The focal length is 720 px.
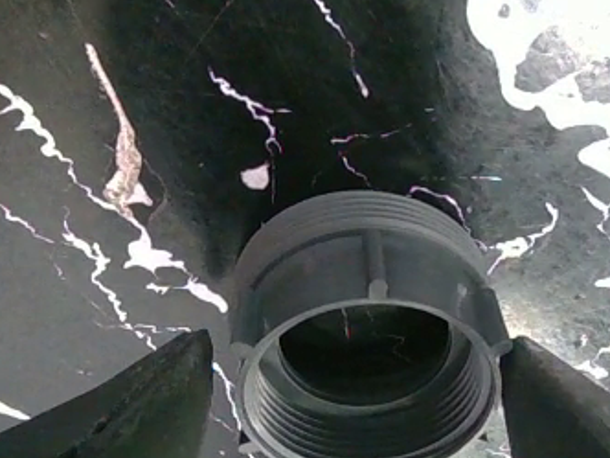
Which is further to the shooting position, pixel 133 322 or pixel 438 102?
pixel 133 322

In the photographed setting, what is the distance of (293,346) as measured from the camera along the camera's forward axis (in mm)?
162

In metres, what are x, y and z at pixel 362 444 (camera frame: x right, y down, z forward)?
(0.012, 0.046, 0.150)

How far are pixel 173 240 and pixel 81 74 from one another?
0.038 meters

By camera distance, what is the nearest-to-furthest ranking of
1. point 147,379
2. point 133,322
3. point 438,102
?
point 147,379
point 438,102
point 133,322

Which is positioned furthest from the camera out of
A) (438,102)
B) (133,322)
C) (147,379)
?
(133,322)

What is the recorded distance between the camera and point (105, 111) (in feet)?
0.453

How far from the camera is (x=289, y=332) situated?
16.3 centimetres

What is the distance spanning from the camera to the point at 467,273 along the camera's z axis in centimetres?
13.2

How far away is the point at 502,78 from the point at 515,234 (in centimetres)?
3.6

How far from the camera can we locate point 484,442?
0.622 ft

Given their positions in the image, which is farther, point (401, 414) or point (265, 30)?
point (401, 414)

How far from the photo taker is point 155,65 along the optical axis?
13.3 centimetres

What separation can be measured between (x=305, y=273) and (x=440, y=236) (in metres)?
0.027

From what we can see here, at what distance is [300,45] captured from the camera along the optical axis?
0.427ft

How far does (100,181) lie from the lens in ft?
0.481

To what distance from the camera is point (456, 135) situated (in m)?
0.139

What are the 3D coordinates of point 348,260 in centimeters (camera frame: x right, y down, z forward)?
(0.8, 0.6, 12.5)

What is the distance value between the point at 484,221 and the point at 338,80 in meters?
0.044

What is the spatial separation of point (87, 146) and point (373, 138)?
0.055 metres

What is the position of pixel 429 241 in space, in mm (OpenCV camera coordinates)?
(23, 2, 130)
